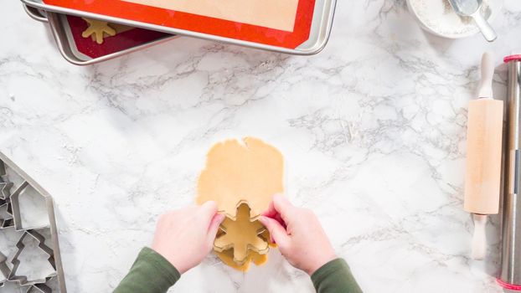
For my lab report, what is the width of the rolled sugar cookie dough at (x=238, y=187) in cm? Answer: 14.8cm
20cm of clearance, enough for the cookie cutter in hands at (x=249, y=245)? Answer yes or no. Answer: Yes
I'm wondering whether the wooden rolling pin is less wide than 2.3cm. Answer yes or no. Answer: No
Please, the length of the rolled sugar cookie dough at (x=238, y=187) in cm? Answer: 23.6cm
